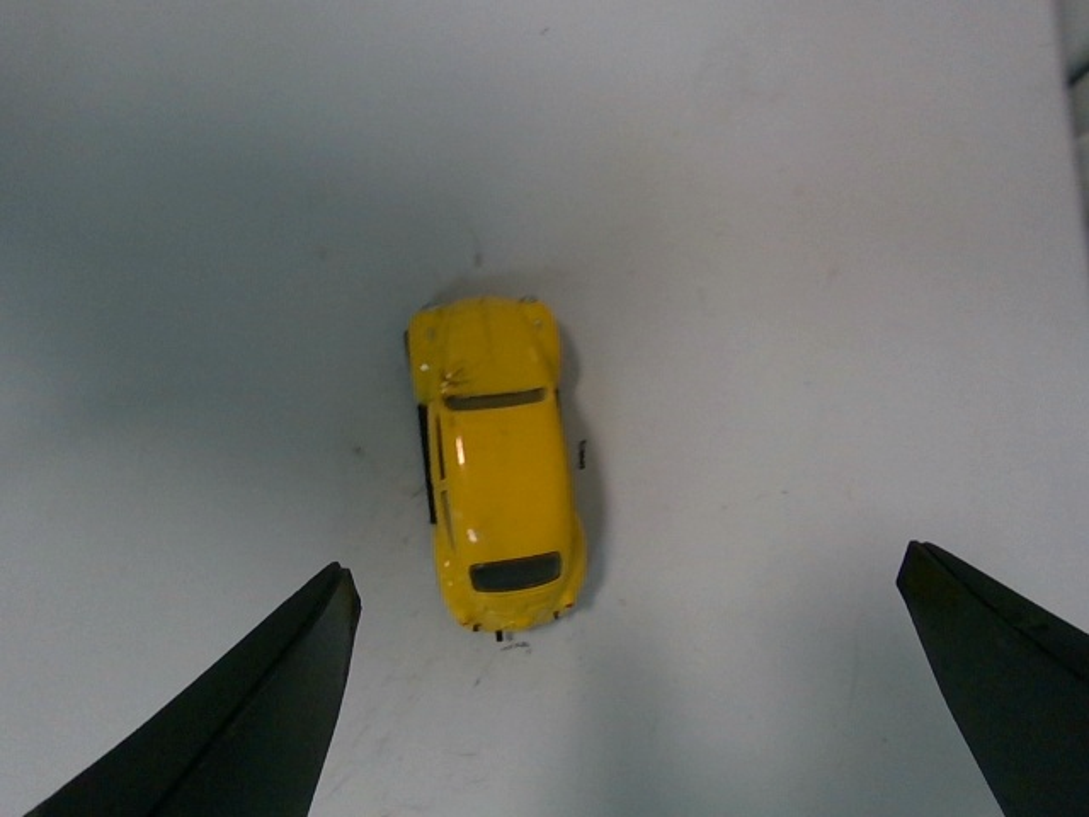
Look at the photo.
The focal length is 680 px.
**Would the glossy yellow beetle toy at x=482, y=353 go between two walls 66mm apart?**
yes

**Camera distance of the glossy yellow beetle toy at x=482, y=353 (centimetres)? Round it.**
20

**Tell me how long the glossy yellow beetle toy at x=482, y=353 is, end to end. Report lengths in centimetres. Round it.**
10

